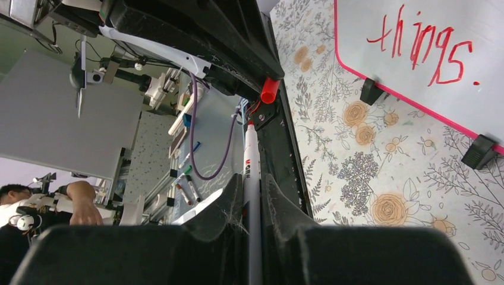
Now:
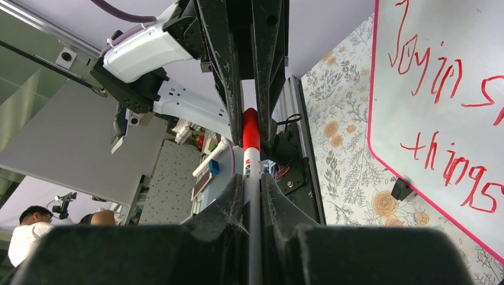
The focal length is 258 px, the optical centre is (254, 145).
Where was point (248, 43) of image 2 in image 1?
out of view
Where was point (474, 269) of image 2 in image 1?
[441, 154]
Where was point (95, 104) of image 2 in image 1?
[61, 76]
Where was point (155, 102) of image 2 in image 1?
[100, 27]
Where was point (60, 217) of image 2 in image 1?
[41, 197]
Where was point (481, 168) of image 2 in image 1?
[448, 30]
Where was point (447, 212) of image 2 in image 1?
[416, 101]
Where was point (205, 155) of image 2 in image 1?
[180, 112]
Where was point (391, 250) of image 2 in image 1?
on the gripper
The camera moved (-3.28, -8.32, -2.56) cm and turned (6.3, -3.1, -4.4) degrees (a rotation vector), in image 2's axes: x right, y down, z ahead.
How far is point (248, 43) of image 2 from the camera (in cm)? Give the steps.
In image 1: out of view, so can't triangulate
Estimated depth ≈ 21.1 cm
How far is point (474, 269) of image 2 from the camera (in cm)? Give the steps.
In image 1: (441, 154)
Lens distortion: small
Without the rotation = (441, 154) rotated by (-6.3, 3.1, 4.4) degrees = (463, 199)
Disparity in y = 199 - 269 = -70 px
Pixels from centre = 199 - 145 = 54 px
Depth = (focal length * move down - pixels from centre * move ahead) / disparity = (258 * (-8.32) - 54 * (-2.56)) / (-70) = (-2146.56 - (-138.24)) / (-70) = -2008.32 / (-70) = 28.7 cm
